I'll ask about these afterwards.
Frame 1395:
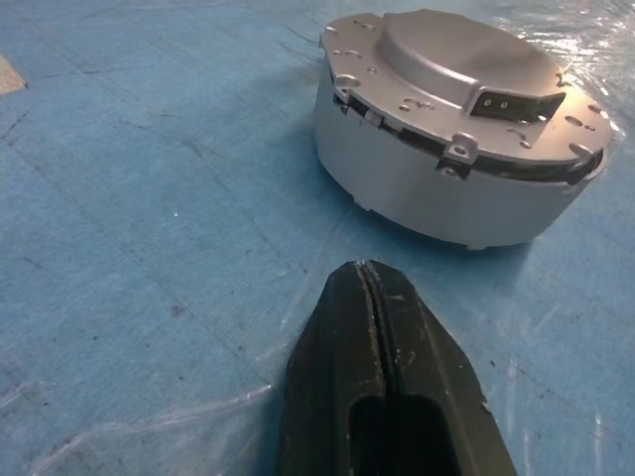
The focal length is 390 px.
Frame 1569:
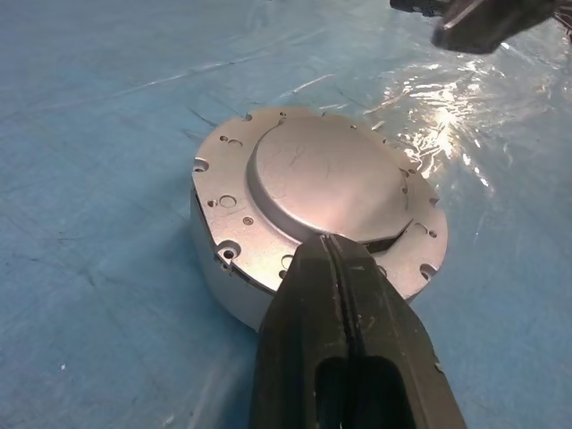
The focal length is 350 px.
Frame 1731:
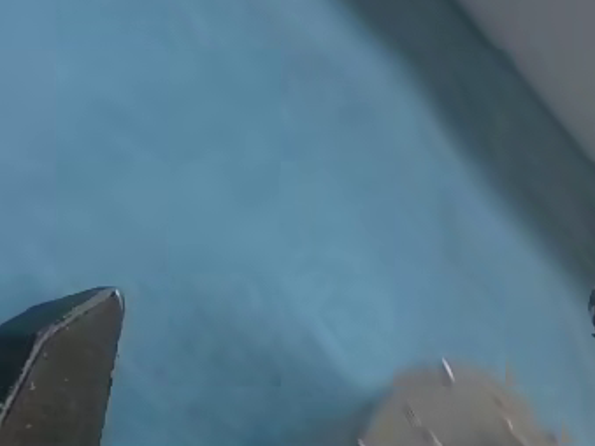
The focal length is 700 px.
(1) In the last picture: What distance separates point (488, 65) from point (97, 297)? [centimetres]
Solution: 36.2 cm
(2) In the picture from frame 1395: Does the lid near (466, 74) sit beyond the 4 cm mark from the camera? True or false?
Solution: true
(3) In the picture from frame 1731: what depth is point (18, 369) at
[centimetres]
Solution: 6.8 cm
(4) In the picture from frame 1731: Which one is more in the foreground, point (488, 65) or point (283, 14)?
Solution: point (283, 14)
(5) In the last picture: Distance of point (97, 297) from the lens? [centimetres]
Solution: 9.0 cm
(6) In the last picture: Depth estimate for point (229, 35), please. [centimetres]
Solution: 20.4 cm
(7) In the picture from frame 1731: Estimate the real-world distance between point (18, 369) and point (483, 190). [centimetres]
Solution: 24.5 cm
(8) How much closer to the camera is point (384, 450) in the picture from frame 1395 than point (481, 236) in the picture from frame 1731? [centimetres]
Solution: 19.9 cm
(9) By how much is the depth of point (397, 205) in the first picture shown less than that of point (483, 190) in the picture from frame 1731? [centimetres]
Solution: 18.0 cm
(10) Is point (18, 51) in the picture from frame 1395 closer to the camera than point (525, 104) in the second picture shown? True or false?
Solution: true
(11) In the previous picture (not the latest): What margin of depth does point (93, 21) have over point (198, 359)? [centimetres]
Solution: 16.1 cm
